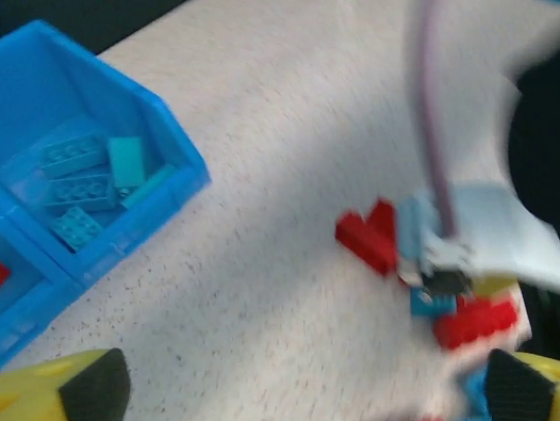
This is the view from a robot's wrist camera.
### Checking: how far is the surface at <507, 27> from my camera right now?
(A) 31 centimetres (B) 58 centimetres (C) 9 centimetres (D) 16 centimetres
(B)

### Which is nearer in depth, the surface at <474, 352> or the surface at <527, 401>?
(A) the surface at <474, 352> (B) the surface at <527, 401>
(B)

### distance camera the surface at <277, 320>
(A) 123 centimetres (B) 36 centimetres (C) 67 centimetres (D) 227 centimetres
(B)

### Quick sanity check: the surface at <463, 347> more than 50 centimetres out from the camera?
(A) No (B) Yes
(A)

### Work out how far the surface at <55, 345> is from the camera's viewpoint.
(A) 37 centimetres (B) 68 centimetres
(A)

### Distance of the surface at <210, 83> from the lens?
(A) 119 centimetres (B) 55 centimetres (C) 559 centimetres (D) 258 centimetres
(B)

